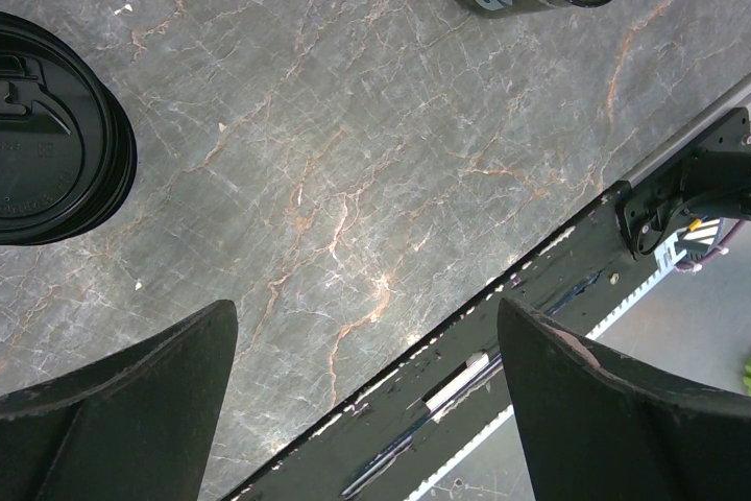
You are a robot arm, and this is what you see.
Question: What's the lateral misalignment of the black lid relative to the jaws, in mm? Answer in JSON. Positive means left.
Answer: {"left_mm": 145}

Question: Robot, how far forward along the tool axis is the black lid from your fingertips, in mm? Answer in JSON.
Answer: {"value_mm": 78}

